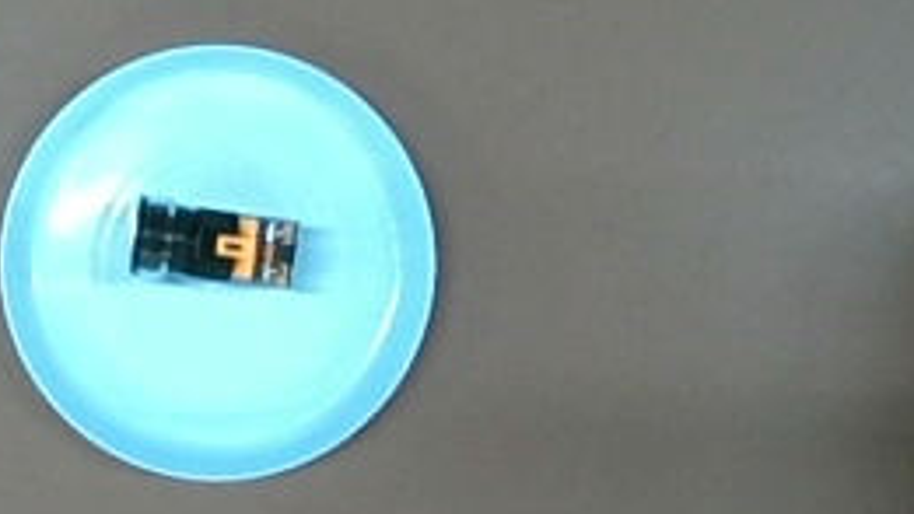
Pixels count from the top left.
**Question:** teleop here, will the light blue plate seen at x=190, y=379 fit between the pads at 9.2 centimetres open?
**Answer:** nope

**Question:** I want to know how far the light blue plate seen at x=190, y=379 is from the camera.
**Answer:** roughly 595 millimetres

